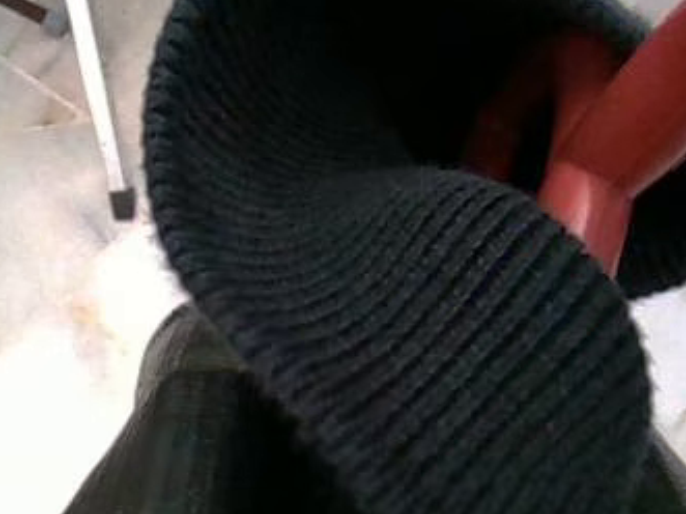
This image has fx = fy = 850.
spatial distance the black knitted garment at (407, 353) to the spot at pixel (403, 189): 0.6 inches
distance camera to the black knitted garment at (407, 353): 2.3 inches
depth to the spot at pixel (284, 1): 2.7 inches
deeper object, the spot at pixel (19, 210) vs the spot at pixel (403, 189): the spot at pixel (19, 210)
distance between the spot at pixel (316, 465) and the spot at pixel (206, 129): 1.1 inches
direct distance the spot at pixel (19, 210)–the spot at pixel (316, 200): 36.3 inches
